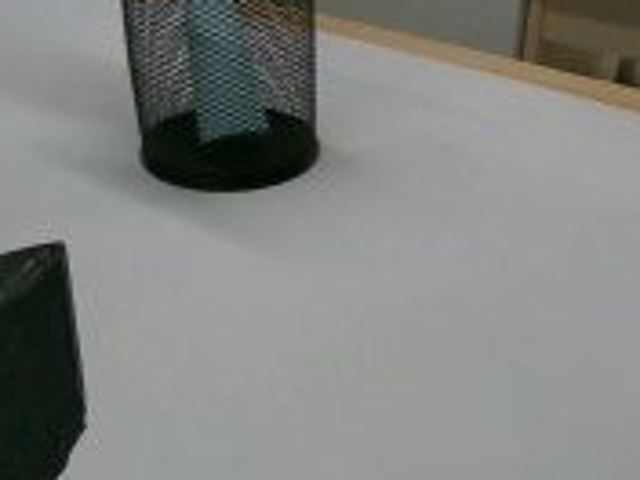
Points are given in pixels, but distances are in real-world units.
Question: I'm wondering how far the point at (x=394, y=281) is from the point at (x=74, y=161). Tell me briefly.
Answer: Straight line: 17.0 centimetres.

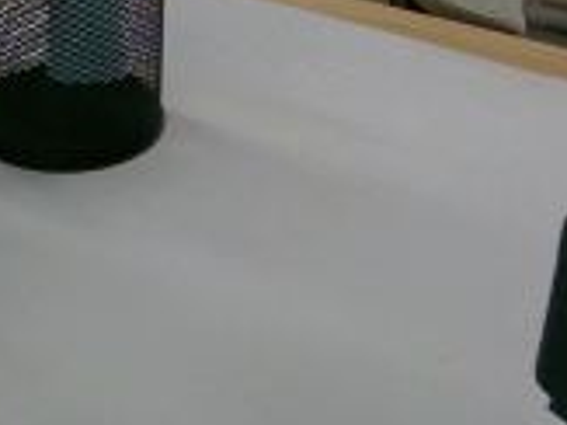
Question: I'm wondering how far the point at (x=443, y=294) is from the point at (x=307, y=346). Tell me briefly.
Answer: Straight line: 5.3 centimetres.

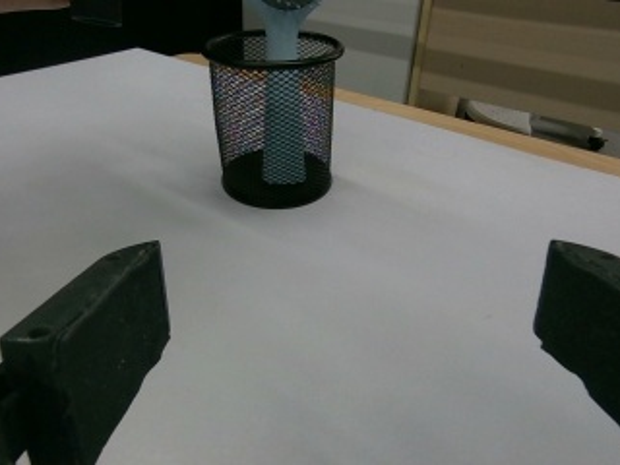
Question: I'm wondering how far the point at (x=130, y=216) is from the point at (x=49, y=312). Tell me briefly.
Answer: Straight line: 23.1 centimetres.

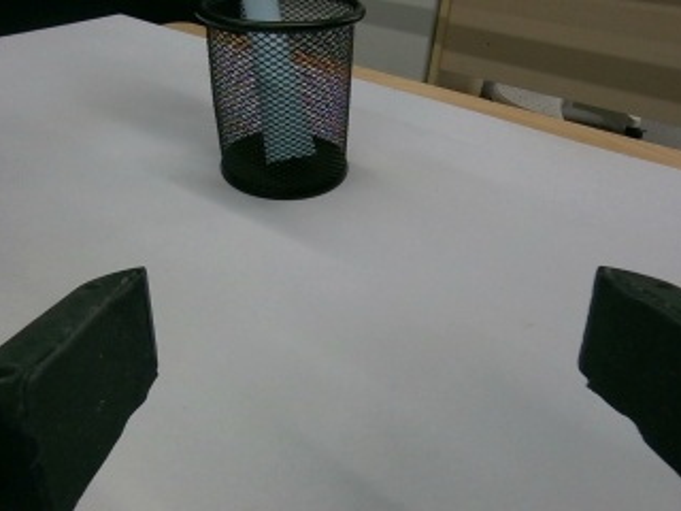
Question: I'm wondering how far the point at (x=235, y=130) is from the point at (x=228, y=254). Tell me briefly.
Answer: Straight line: 7.5 centimetres.

